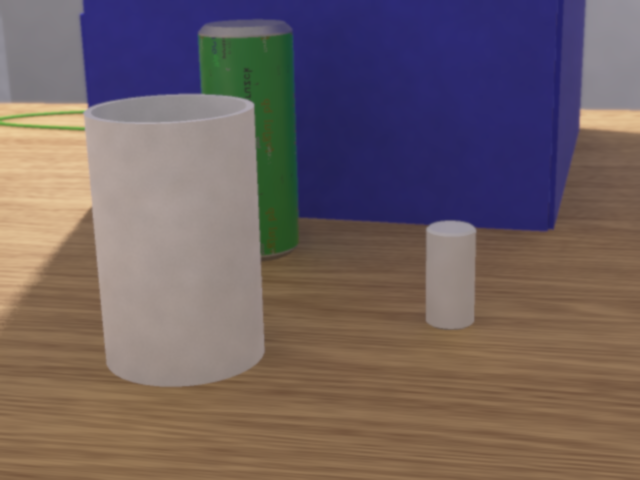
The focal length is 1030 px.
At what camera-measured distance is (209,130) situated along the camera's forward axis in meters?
0.41

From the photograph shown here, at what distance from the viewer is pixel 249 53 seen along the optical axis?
56.0cm

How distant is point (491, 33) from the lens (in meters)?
0.62

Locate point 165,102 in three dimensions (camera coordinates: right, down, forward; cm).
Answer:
(-7.1, -6.3, 47.3)

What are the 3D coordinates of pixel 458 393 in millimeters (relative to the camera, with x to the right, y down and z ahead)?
(57, 63, 427)

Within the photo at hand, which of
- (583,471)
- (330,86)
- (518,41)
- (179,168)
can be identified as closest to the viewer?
(583,471)

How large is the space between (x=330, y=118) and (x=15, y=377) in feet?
0.94

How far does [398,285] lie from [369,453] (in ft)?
0.60

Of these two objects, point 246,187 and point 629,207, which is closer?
point 246,187

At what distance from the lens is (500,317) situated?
0.51 meters

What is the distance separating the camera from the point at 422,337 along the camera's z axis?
485 mm

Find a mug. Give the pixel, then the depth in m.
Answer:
[177, 236], 0.421 m

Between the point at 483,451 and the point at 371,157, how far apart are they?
31.1 cm

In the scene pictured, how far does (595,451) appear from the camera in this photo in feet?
1.24

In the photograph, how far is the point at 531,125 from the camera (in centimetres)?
62.7

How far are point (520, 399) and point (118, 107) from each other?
0.22 meters

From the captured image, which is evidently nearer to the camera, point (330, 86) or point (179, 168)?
point (179, 168)

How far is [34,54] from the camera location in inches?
171.01
